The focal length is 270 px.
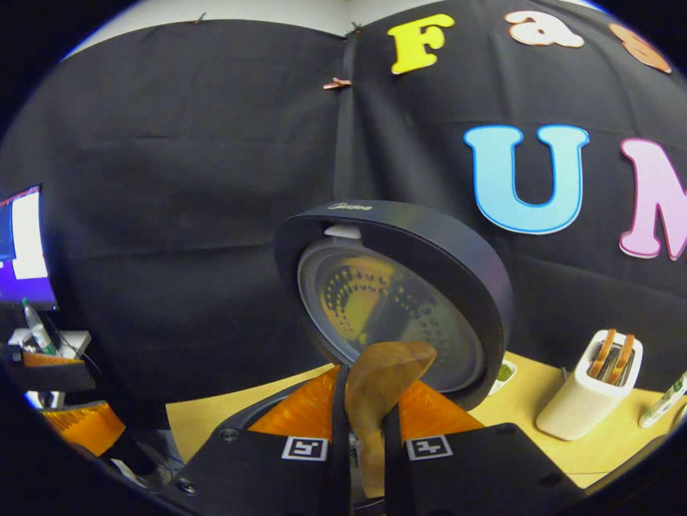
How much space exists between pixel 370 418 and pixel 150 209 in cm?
104.4

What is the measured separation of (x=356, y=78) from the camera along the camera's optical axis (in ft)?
2.742

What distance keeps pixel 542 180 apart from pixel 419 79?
0.533 meters

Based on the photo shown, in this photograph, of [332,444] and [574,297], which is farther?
[574,297]

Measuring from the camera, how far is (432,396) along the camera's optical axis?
99 mm

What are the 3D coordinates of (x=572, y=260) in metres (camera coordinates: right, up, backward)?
(0.527, -0.011, -0.433)

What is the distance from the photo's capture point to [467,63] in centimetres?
49.3

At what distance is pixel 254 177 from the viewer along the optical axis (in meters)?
0.944

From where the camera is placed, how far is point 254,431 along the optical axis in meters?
0.070

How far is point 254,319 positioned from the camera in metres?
1.097

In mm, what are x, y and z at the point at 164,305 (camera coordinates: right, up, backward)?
(-729, -219, -864)

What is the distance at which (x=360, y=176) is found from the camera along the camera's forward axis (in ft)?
2.869

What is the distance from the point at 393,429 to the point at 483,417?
0.435 meters

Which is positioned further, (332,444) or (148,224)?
(148,224)

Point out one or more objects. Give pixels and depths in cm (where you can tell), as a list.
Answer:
- spoon (377, 377): 9.1 cm
- lid (402, 296)

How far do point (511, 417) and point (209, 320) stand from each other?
109.7 centimetres

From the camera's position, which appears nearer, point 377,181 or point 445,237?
point 445,237

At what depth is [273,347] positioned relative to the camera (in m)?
1.178
